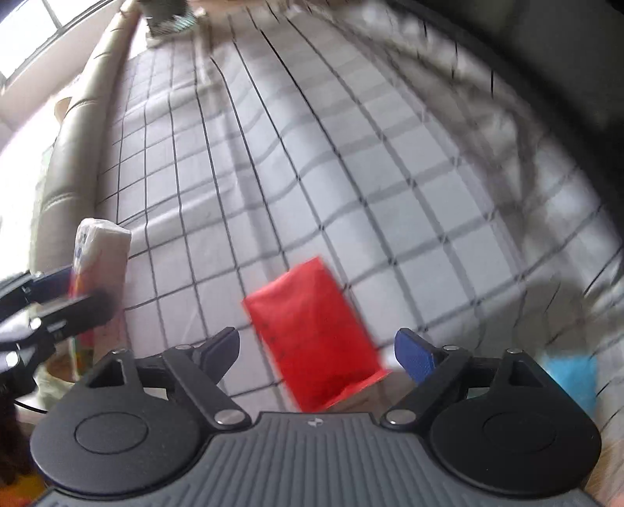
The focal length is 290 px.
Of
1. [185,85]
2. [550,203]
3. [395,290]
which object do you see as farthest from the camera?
[185,85]

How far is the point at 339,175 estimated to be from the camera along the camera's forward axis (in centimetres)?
21.3

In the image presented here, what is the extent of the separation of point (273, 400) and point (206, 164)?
219 mm

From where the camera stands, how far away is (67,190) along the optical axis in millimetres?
229

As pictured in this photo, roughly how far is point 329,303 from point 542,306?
0.548 feet

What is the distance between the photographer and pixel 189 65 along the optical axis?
1.132 ft

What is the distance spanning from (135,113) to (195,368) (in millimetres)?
399

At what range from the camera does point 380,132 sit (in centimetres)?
21.5

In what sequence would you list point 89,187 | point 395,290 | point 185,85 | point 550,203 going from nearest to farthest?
1. point 395,290
2. point 550,203
3. point 89,187
4. point 185,85

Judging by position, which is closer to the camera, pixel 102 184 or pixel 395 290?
pixel 395 290

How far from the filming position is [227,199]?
24.9 centimetres

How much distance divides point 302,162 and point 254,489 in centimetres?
22.4

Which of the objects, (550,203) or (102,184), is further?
(102,184)

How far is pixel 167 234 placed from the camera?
244 mm

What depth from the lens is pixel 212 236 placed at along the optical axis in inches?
9.38

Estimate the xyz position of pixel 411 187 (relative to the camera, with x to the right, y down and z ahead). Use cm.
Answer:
(6.7, -5.2, 19.7)

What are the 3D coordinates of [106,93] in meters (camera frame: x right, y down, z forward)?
(-0.331, -0.267, 0.329)

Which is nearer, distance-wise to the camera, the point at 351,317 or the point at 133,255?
the point at 351,317

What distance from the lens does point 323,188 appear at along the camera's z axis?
0.216 m

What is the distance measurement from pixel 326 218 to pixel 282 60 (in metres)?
0.202

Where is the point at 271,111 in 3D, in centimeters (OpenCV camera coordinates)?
(-4.1, -14.1, 25.4)

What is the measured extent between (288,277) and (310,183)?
0.074 meters

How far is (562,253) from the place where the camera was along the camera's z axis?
187mm
